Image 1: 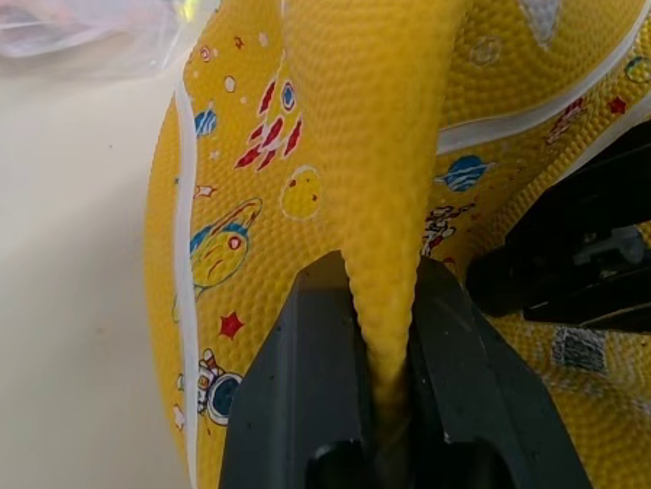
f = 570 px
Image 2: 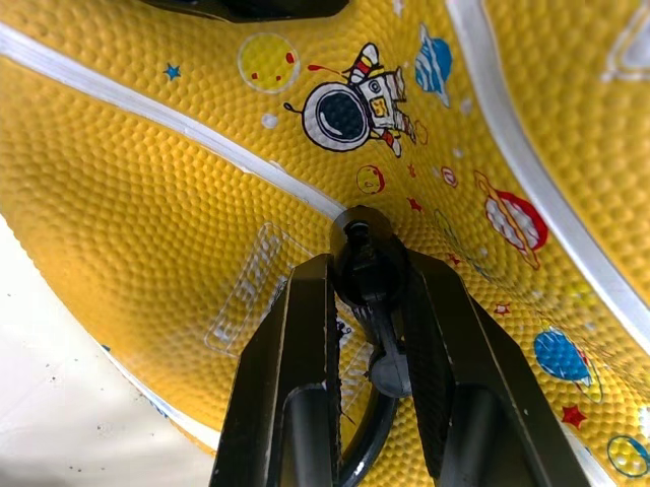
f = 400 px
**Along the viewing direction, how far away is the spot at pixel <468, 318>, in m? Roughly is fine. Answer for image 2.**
0.07 metres, roughly.

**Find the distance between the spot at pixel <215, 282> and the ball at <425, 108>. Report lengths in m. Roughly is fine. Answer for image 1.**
Looks like 0.07 metres.

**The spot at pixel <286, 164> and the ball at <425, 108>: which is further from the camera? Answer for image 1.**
the spot at pixel <286, 164>

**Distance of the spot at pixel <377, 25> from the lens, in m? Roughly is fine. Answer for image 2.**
About 0.08 metres from the camera.

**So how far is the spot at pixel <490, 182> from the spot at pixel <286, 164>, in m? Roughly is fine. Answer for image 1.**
Just about 0.04 metres.

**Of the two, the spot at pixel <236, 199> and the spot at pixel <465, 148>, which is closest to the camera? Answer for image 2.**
The nearer one is the spot at pixel <465, 148>.

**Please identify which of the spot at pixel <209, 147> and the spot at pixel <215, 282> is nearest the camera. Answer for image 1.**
The closer one is the spot at pixel <215, 282>.

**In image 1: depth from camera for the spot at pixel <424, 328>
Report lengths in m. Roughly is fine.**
It's 0.07 metres away.

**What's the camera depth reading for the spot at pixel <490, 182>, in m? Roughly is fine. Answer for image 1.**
I'd say 0.11 metres.

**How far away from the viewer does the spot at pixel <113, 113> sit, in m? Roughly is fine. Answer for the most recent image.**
That's 0.08 metres.

